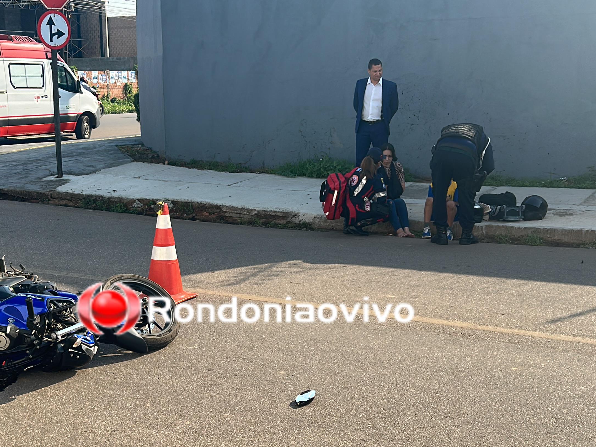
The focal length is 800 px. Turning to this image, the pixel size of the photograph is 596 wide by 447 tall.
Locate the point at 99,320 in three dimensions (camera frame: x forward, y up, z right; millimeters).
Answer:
(4749, -584, -1196)

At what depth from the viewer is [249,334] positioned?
219 inches

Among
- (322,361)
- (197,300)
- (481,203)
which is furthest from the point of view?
(481,203)

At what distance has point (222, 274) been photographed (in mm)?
7365

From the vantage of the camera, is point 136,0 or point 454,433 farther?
point 136,0

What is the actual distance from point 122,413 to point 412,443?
153 cm

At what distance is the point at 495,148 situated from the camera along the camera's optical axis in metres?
12.3

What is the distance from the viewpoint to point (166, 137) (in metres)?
14.9

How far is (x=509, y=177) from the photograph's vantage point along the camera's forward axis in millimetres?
12221

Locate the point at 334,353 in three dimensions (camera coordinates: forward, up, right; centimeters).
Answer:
(519, -84, 23)

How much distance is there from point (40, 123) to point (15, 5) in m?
42.1

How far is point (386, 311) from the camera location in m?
6.12

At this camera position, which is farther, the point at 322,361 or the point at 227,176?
the point at 227,176

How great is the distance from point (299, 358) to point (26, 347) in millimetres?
1687

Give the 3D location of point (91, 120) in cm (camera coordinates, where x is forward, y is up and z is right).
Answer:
(2171, 284, -568)

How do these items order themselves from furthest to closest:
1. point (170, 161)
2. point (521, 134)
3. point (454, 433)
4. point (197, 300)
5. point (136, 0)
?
1. point (136, 0)
2. point (170, 161)
3. point (521, 134)
4. point (197, 300)
5. point (454, 433)

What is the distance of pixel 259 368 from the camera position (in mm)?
4911

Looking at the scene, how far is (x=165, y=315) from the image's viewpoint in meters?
5.48

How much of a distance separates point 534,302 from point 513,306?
0.78 feet

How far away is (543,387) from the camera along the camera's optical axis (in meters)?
4.63

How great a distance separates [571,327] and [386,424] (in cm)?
219

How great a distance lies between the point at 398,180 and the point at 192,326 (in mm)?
4472

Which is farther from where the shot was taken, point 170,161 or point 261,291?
point 170,161
